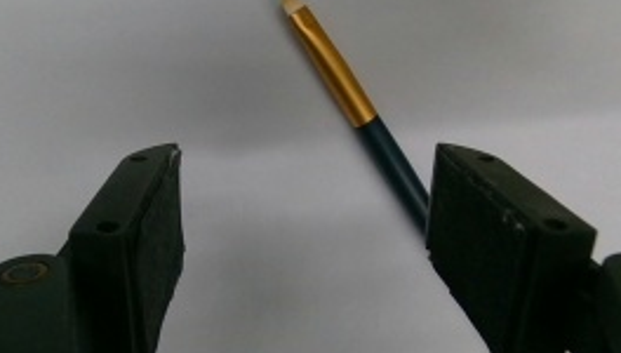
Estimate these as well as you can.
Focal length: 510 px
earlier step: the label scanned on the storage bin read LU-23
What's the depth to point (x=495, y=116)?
It's 15.7 cm away.

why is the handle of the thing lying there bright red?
it's not red, the handle is a dark blue-green.

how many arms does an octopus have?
an octopus has eight arms.

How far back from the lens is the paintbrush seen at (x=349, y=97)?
Estimated at 14.1 cm.

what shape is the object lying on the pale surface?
long and thin, like a stick

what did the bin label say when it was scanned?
LU-23

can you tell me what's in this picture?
a paintbrush with a gold-coloured metal band lies on a pale grey surface, with two black gripper fingers in front.

